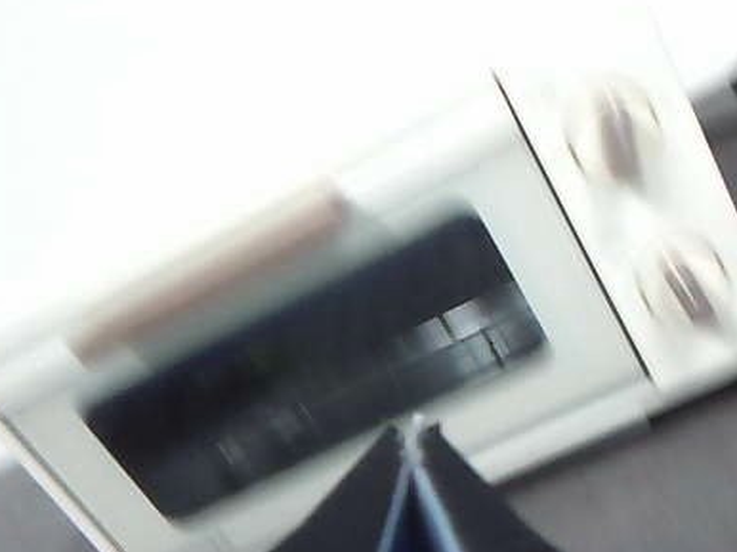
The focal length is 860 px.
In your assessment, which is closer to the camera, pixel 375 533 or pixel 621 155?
pixel 375 533

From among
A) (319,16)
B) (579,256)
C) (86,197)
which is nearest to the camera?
(579,256)

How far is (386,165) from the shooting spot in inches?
14.25

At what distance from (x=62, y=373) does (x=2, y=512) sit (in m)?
0.47

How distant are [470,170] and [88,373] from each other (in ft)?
0.68

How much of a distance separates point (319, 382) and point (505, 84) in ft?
0.55

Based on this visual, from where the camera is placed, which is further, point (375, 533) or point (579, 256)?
point (579, 256)

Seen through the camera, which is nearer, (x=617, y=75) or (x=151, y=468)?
(x=617, y=75)

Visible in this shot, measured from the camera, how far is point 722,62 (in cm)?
77.1

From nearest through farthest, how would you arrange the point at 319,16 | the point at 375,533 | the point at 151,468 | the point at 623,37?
the point at 375,533, the point at 623,37, the point at 151,468, the point at 319,16

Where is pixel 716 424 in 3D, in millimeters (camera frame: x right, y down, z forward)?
(167, 72, 406)

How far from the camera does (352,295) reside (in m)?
0.39

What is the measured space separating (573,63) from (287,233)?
0.450 ft

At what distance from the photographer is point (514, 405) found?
41.3 centimetres

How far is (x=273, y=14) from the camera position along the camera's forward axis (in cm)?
76.7

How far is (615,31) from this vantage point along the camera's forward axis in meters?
0.33

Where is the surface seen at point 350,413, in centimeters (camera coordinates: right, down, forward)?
(-0.9, 6.7, 42.2)

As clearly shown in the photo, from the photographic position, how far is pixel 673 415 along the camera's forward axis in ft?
1.40

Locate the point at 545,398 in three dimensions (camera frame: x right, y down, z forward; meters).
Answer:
(0.085, 0.059, 0.409)

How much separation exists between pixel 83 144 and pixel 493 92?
57.1 cm

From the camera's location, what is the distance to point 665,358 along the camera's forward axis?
39.0 cm

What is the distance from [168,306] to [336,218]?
0.09 m

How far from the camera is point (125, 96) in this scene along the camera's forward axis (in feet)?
2.62
